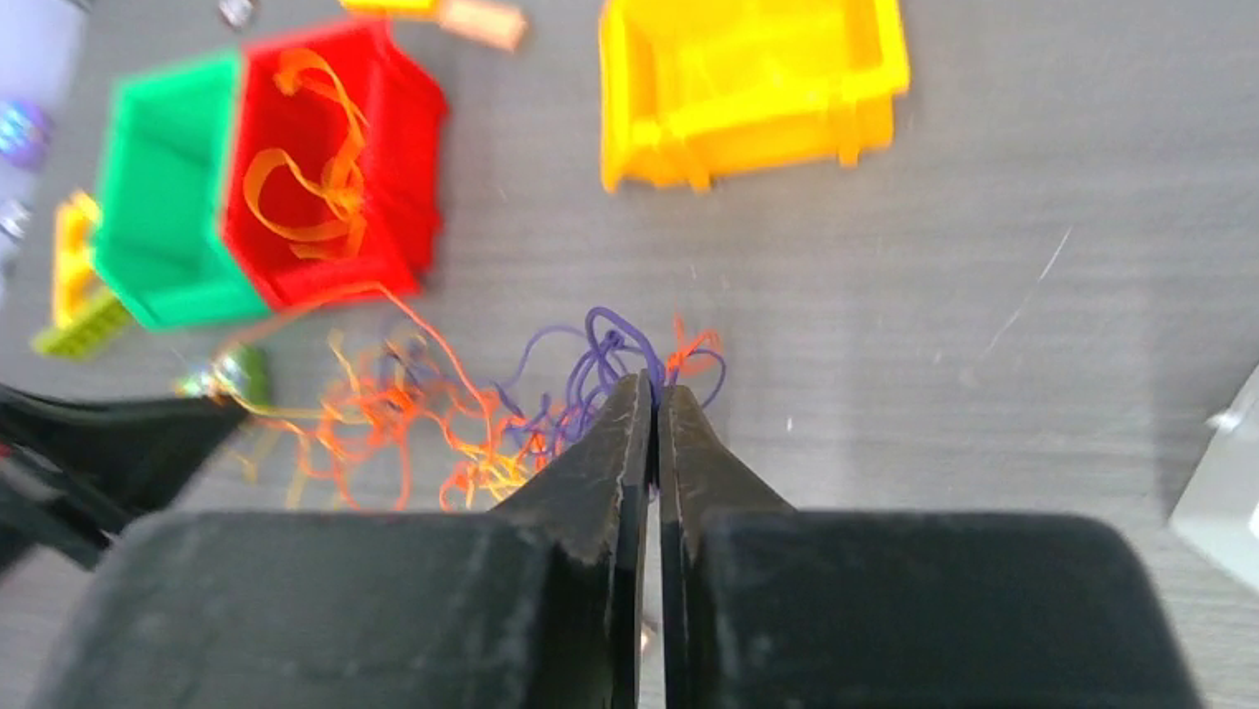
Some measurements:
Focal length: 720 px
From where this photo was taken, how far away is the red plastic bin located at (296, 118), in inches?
Approximately 20.5 in.
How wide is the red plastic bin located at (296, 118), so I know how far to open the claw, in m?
Looks like 0.133 m.
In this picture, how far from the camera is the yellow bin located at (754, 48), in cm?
Around 45.6 cm.
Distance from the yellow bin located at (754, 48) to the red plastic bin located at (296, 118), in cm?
That's roughly 33.5 cm.
